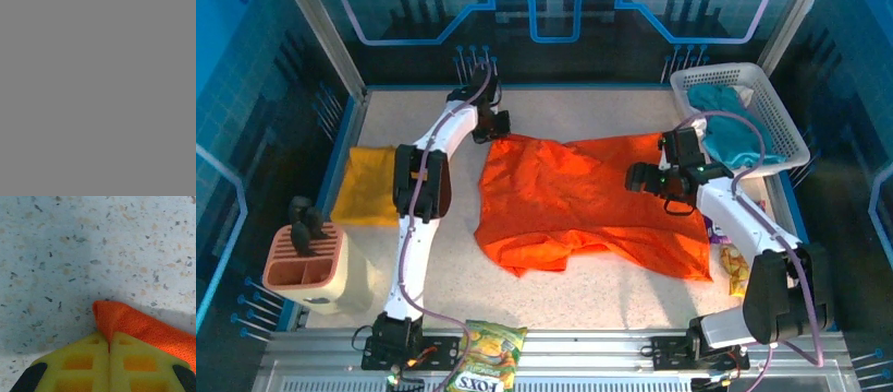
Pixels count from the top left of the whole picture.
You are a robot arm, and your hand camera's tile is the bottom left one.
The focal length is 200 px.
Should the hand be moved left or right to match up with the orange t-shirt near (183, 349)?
The answer is right.
